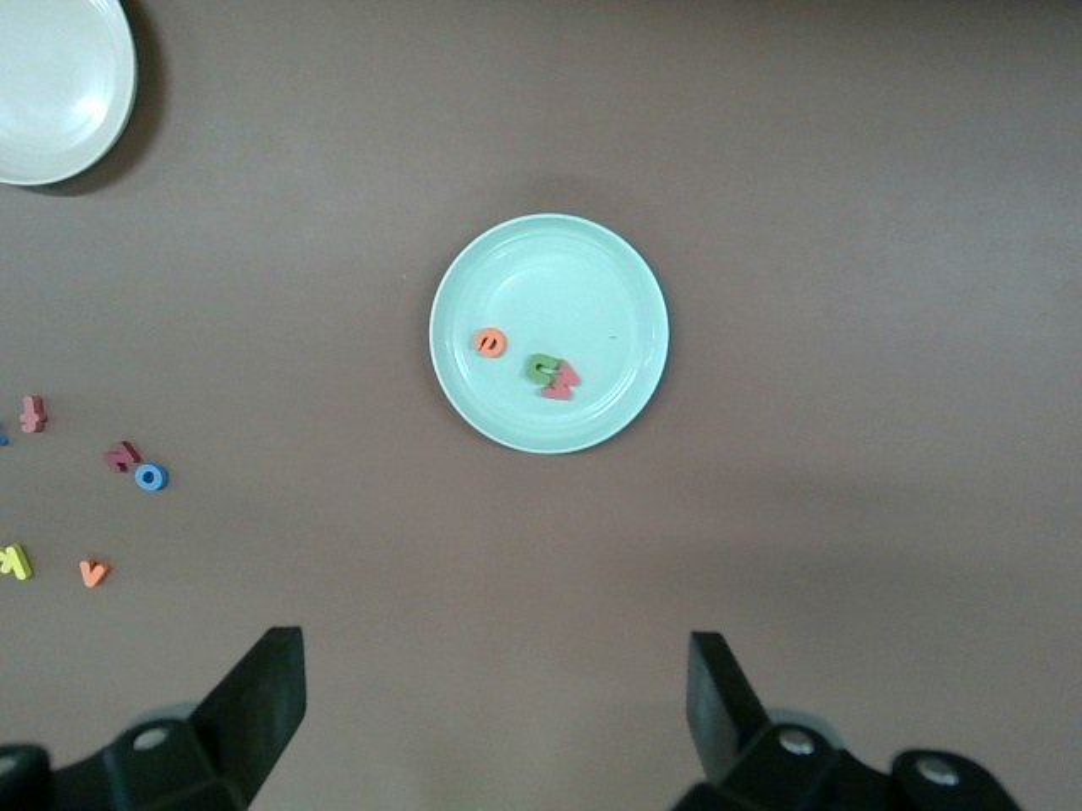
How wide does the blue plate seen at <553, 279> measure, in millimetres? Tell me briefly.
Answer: In reality, the blue plate seen at <553, 279> is 197 mm wide.
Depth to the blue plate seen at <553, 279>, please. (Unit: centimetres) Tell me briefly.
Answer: The distance from the camera to the blue plate seen at <553, 279> is 55.5 cm.
